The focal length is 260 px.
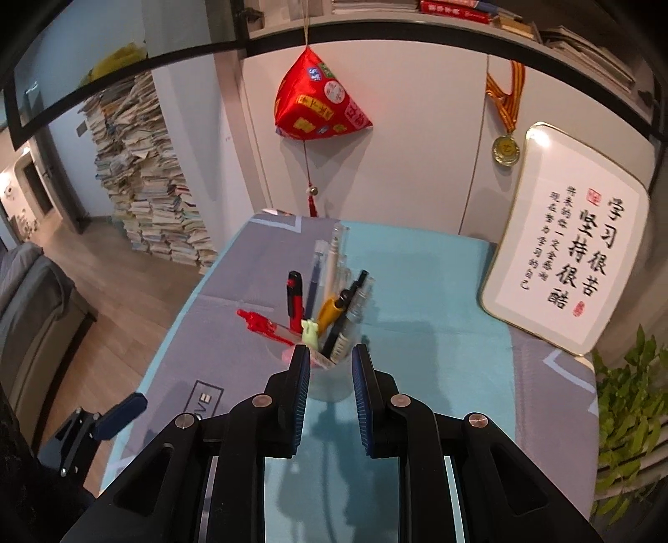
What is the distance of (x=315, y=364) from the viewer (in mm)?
169

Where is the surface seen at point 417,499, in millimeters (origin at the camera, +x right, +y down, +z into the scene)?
(18, 46, 39)

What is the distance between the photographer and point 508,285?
0.249 meters

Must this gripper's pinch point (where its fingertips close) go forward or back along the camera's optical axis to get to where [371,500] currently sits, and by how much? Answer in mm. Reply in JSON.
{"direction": "forward", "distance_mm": 35}

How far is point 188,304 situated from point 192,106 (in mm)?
488

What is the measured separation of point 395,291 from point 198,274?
1072 millimetres

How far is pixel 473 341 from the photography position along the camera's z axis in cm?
25.6

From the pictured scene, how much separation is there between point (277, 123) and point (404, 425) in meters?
0.410

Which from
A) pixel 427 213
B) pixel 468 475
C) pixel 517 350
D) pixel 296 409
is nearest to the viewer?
pixel 468 475

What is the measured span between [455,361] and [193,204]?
0.962 m

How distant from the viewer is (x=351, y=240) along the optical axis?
15.03 inches

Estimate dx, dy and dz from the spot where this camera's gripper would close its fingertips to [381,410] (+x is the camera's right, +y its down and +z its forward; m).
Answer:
(0.015, 0.003, -0.055)

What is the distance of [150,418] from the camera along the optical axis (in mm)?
215

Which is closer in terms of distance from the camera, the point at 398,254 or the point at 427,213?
the point at 398,254

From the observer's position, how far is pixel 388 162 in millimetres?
510

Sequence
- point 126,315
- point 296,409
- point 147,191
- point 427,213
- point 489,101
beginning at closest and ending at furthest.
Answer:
point 296,409 < point 489,101 < point 427,213 < point 147,191 < point 126,315

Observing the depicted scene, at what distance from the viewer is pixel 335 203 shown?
2.101ft

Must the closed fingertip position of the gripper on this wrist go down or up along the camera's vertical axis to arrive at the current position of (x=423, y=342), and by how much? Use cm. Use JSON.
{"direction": "down", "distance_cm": 2.6}

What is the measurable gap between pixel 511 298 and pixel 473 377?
10.6 centimetres

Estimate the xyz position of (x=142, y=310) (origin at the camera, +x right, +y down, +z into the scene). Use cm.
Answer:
(-92.5, 12.3, 100.2)

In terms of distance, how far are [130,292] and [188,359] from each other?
1.232 m

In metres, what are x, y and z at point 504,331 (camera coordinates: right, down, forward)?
(0.207, 0.056, 0.256)

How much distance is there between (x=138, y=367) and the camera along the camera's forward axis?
2.675ft

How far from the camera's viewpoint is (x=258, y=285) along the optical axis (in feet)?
1.108

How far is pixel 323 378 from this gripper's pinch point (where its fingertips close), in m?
0.070

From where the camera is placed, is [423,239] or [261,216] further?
[261,216]
